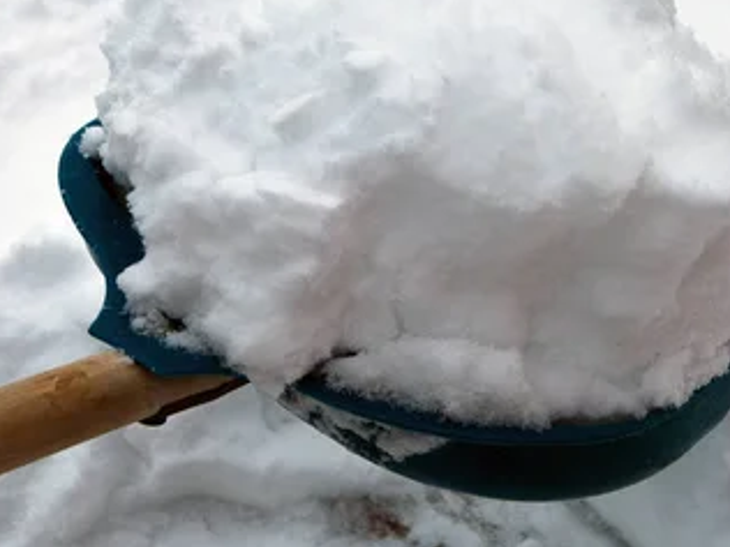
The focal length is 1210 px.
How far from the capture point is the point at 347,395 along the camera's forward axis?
0.67 meters

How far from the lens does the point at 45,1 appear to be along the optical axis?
1.27 metres

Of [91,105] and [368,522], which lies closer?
[368,522]

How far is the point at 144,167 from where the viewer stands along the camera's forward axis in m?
0.68

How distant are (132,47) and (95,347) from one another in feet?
1.18

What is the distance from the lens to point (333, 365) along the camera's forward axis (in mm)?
674

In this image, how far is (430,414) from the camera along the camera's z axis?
67 cm

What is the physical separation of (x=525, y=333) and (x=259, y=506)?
407mm

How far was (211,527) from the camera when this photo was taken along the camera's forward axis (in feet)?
3.30

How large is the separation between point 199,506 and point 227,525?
0.09ft

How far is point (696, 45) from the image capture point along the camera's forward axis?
0.73 metres

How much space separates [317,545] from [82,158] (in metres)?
0.41

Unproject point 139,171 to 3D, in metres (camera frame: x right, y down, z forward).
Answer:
(-0.13, -0.06, 0.69)

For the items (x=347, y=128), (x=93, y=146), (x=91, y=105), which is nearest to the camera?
(x=347, y=128)

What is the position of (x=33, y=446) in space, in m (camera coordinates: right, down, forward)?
(-0.17, 0.09, 0.66)

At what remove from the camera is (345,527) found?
39.7 inches

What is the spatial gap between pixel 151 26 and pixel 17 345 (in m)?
0.38

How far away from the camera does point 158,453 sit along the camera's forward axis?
0.98 meters

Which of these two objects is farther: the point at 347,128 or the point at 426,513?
the point at 426,513

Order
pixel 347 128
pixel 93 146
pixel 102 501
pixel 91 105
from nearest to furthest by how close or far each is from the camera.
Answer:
pixel 347 128
pixel 93 146
pixel 102 501
pixel 91 105

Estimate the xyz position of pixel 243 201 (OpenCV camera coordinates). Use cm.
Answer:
(-6, -4, 62)

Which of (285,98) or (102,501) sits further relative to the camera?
(102,501)

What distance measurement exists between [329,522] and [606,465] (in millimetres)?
351
